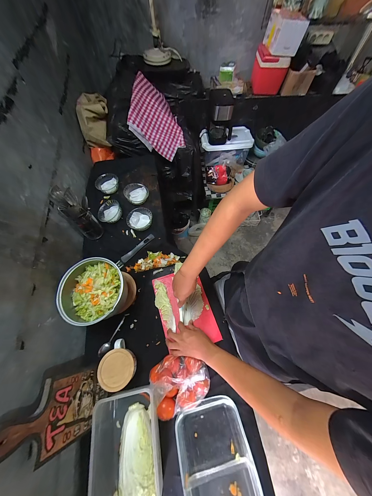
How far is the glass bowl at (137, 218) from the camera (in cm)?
72.1
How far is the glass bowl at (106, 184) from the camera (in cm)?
80.6
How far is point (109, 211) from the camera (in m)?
0.71
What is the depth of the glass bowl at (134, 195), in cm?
77.5
